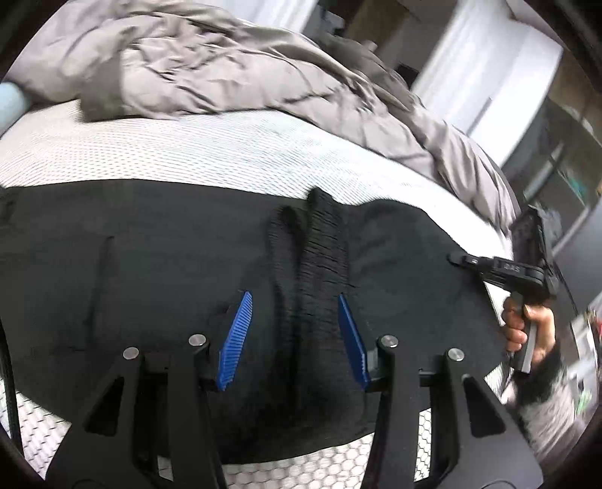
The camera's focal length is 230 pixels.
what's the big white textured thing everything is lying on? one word mattress
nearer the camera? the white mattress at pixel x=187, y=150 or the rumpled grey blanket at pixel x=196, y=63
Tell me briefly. The white mattress, it seems.
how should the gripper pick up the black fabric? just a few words pinch a raised fold gently
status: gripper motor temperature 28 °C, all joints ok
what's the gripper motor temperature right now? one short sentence the gripper motor is at 28 °c.
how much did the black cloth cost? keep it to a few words can't tell from the photo
